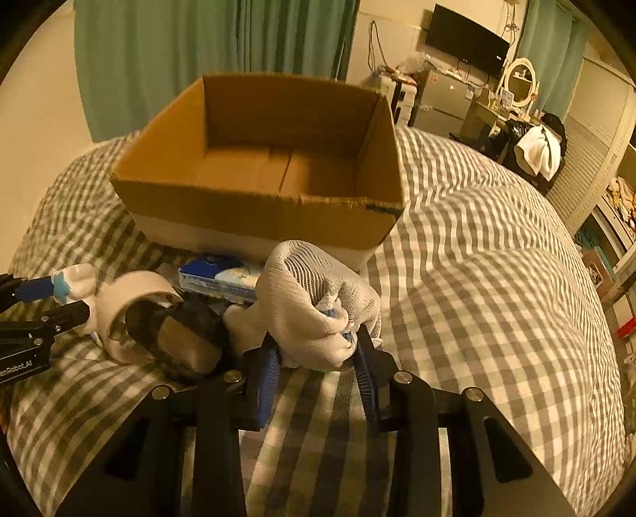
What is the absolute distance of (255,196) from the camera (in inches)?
5.41

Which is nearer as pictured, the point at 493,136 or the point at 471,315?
the point at 471,315

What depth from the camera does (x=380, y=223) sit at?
0.501ft

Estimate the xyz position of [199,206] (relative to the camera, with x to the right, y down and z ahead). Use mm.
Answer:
(-79, -40, 146)

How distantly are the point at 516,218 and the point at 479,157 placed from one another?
0.736 feet

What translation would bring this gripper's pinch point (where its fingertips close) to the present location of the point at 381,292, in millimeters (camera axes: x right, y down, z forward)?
(55, -14, 81)

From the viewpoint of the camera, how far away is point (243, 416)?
0.200 feet

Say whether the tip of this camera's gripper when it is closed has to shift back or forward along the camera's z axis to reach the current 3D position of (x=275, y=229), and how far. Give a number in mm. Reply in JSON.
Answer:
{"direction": "forward", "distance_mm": 34}

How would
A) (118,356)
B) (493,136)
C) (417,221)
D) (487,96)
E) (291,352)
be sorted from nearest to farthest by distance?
(291,352)
(118,356)
(417,221)
(493,136)
(487,96)

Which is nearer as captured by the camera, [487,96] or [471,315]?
[471,315]

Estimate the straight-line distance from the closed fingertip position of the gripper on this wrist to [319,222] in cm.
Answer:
6.9

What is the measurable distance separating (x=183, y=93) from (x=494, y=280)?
14.25 inches

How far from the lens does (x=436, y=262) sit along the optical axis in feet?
0.735

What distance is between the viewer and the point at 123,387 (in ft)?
0.360

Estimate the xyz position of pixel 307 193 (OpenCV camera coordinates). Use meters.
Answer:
(-0.012, -0.085, 0.275)

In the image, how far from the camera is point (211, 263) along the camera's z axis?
19.0cm

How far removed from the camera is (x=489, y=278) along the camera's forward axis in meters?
0.180

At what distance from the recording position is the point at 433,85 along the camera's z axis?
4.061 ft

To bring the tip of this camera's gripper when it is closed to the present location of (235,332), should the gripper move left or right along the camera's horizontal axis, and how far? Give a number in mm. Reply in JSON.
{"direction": "left", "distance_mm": 56}

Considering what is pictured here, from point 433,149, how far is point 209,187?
0.369 m

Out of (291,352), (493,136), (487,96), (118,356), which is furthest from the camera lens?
(487,96)

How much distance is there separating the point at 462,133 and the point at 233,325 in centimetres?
217.7

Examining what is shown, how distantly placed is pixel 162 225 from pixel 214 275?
6.3 centimetres

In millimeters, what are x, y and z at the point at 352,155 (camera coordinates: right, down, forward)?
(48, -152, 309)

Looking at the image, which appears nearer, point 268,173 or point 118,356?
point 118,356

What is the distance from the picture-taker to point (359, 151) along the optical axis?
300mm

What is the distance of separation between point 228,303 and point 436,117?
1949 mm
